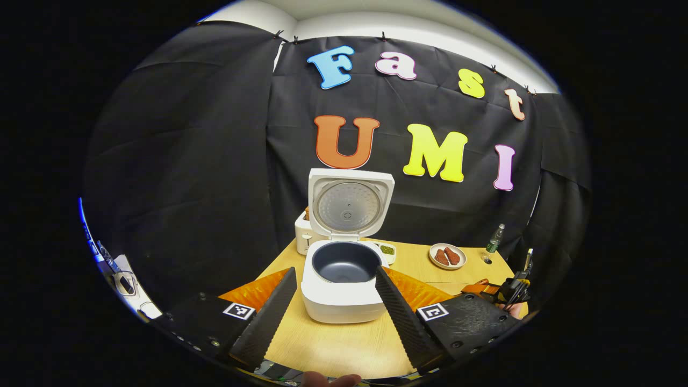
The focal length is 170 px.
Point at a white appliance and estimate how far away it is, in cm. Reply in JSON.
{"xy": [350, 192], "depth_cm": 44.5}
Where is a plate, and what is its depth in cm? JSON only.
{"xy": [438, 246], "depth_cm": 69.6}
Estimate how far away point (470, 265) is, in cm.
54.4
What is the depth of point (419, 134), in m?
0.70
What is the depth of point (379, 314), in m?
0.31
